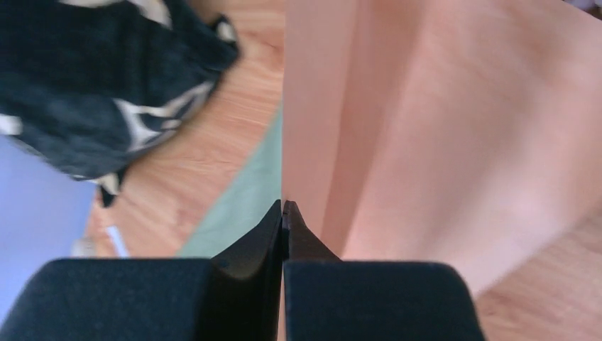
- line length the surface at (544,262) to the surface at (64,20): 51.7 cm
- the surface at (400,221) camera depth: 25.8 cm
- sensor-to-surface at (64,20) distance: 34.5 cm
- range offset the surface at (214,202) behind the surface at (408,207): 17.1 cm
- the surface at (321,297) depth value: 3.1 cm
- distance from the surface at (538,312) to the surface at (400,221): 10.9 cm
